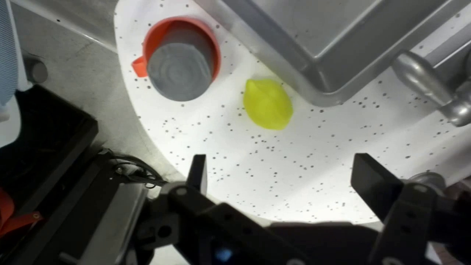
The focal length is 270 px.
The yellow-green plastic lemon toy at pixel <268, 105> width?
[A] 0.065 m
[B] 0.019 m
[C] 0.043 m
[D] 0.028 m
C
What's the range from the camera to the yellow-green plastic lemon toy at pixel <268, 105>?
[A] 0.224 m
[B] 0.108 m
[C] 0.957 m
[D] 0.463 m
A
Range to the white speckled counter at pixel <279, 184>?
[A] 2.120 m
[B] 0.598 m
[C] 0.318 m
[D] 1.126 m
C
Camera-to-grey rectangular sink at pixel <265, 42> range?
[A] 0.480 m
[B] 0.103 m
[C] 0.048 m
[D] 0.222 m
D
